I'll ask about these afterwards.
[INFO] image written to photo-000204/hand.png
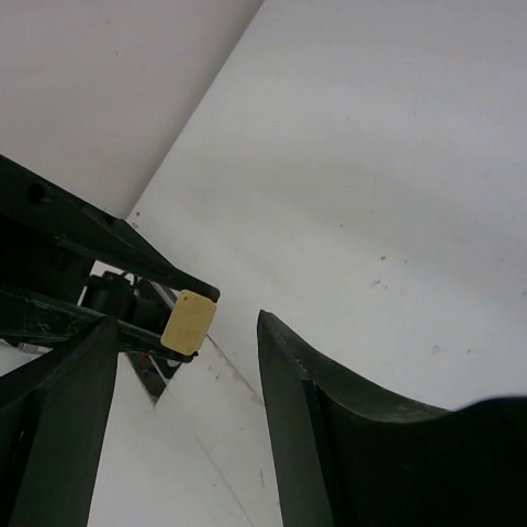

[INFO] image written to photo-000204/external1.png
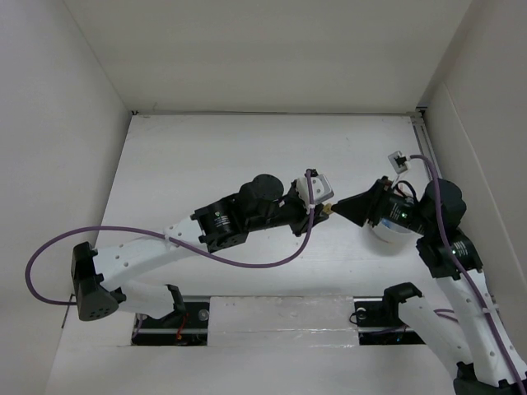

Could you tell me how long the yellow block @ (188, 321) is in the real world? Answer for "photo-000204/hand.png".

It measures roughly 2.3 centimetres.

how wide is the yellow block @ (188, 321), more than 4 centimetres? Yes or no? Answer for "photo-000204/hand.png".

No

